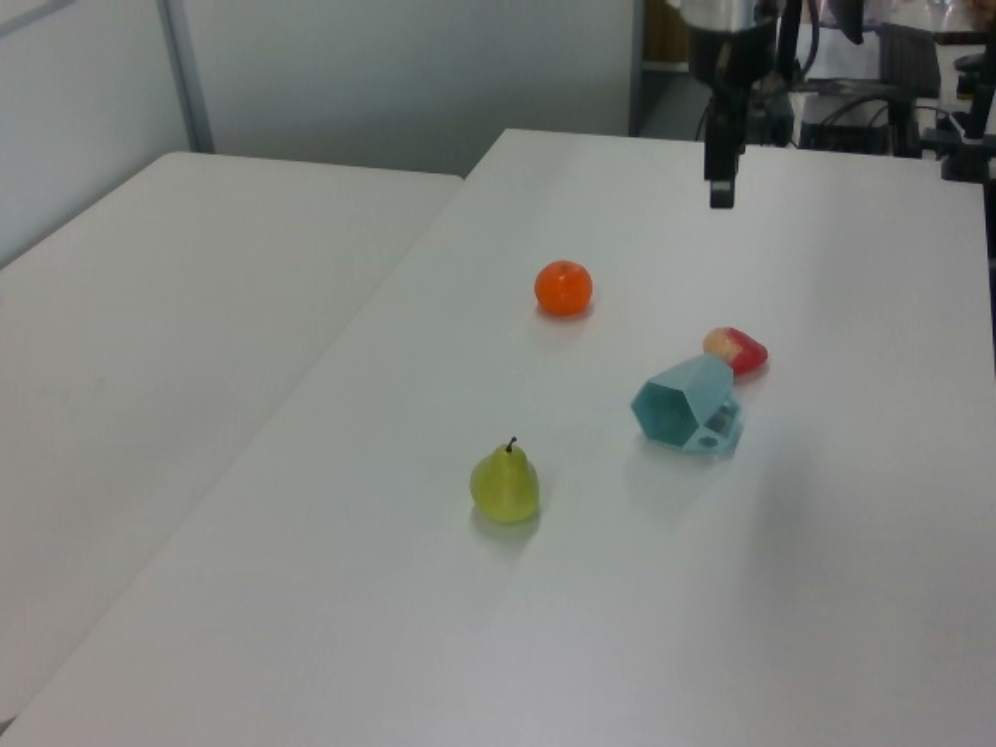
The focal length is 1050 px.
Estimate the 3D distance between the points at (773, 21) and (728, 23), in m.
0.055
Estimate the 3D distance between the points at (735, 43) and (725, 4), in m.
0.040
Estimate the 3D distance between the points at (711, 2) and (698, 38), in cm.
4.3
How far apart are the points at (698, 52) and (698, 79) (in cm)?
2.5
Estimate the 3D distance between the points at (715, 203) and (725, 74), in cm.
12.1
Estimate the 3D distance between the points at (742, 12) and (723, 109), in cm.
8.7
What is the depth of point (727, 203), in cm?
96.9
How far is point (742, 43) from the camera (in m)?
0.879
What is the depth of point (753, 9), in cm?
85.3
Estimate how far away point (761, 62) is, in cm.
89.7
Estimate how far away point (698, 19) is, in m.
0.875
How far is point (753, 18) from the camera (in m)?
0.858
